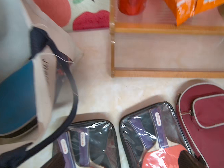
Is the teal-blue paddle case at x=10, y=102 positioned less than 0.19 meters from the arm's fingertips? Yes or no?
no
